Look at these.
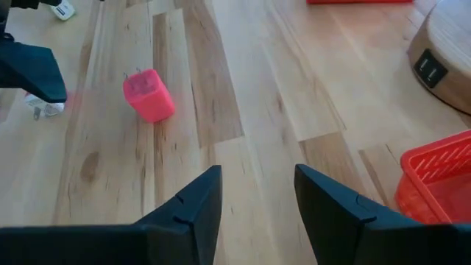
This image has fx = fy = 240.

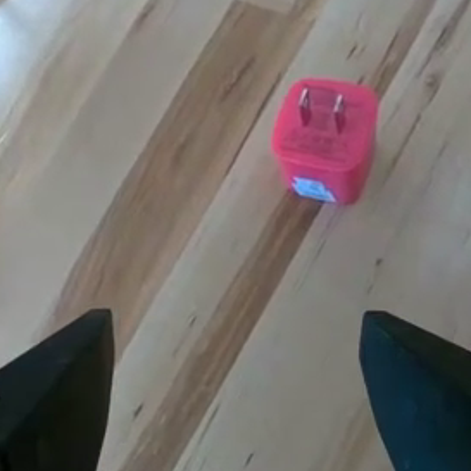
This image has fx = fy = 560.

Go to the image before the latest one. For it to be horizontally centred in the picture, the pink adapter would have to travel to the right.
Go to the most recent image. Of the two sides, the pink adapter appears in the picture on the right.
